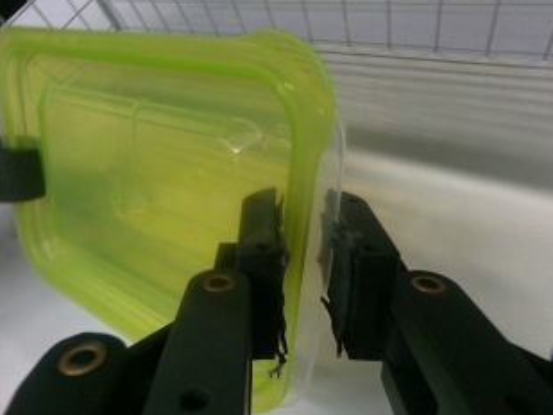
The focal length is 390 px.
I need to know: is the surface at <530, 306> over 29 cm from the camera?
nope
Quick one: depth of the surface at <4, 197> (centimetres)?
approximately 16.3 cm
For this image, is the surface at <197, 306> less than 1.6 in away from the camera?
nope
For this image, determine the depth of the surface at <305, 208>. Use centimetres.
approximately 9.5 cm
